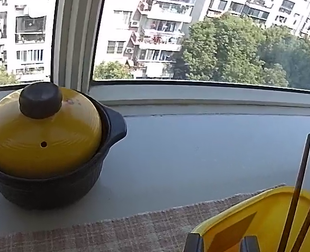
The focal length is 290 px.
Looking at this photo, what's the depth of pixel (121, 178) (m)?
0.395 meters.
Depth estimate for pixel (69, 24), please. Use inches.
15.7 inches.
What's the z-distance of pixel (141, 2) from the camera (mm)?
448 millimeters.
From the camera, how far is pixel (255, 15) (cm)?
51.8 centimeters.
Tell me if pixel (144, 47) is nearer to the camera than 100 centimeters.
Yes.
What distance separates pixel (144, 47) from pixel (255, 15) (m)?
0.220 meters.
